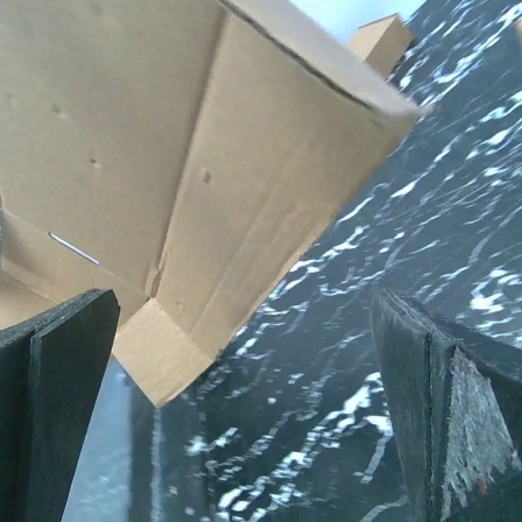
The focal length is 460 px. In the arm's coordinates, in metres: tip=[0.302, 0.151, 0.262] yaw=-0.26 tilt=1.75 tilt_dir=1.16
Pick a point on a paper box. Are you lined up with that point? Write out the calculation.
Paper box: at (126, 115)
Going straight down, the gripper lands: below the picture
Gap right in the picture ≈ 0.007 m
Gap up in the picture ≈ 0.026 m
Picture right, in the arm's axes = (cos(yaw), sin(yaw)) = (cos(-0.26), sin(-0.26)) = (0.966, -0.257)
Picture up, in the arm's axes = (-sin(yaw), cos(yaw)) = (0.257, 0.966)
Move = gap right × picture right + gap up × picture up = 0.007 × (0.966, -0.257) + 0.026 × (0.257, 0.966) = (0.013, 0.023) m
Goal = tip + move = (0.302, 0.151) + (0.013, 0.023) = (0.315, 0.174) m
Length of the move = √(0.013² + 0.023²) = 0.026 m
Lined up (within 0.02 m)? 0.026 ≥ 0.02, so no
